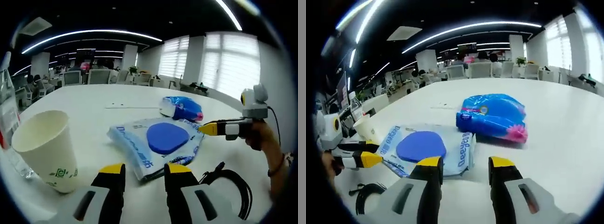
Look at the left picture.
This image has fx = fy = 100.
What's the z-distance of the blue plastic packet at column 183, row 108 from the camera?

approx. 285 mm

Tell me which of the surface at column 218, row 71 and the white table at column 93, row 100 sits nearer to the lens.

the white table at column 93, row 100

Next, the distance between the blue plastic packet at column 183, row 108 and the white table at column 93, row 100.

approx. 356 mm

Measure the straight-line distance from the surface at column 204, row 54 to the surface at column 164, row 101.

approx. 2943 mm

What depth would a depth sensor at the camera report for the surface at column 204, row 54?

approx. 2058 mm

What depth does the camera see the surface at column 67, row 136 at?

approx. 64 mm

